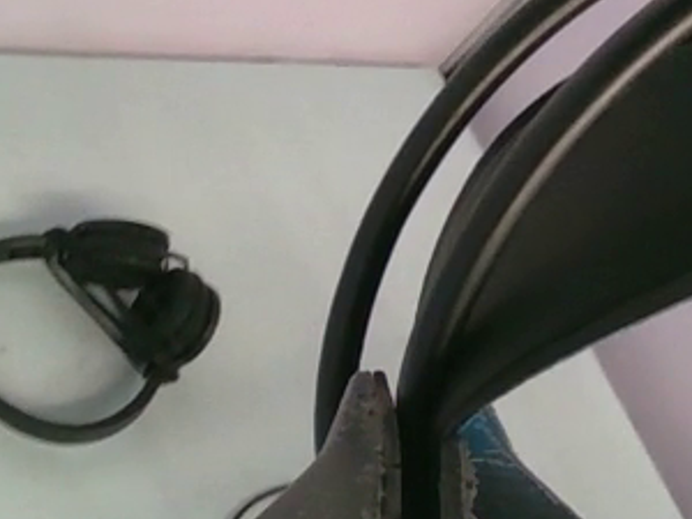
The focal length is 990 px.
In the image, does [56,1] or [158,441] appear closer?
[158,441]

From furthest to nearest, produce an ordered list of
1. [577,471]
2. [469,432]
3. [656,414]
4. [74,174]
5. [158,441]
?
[656,414] → [577,471] → [74,174] → [158,441] → [469,432]

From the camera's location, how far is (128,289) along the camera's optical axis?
71.2 centimetres

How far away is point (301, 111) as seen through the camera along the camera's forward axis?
0.964 metres

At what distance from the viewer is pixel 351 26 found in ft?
3.251

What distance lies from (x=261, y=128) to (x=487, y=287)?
2.680ft

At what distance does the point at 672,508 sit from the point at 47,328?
2.031 feet

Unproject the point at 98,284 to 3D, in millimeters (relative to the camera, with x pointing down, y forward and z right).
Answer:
(18, 722, -173)

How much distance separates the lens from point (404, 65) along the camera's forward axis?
110.2 centimetres

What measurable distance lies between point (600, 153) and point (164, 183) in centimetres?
72.2

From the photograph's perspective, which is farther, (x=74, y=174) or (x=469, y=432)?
(x=74, y=174)

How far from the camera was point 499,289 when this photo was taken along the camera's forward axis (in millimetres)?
120

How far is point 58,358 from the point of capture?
2.264ft

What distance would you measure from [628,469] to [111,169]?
1.820 feet

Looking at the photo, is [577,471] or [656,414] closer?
[577,471]

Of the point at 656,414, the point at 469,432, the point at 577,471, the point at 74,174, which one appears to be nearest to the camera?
the point at 469,432

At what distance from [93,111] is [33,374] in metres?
0.244

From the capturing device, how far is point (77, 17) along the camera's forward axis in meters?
0.812

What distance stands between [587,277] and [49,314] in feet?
2.080

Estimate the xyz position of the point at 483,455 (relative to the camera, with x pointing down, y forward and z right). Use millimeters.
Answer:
(21, 105, 15)

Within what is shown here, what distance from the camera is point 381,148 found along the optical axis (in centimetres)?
100.4

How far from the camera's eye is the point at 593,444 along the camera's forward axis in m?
0.941

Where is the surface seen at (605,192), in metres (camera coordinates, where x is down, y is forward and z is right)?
(-0.008, 0.124, 0.033)
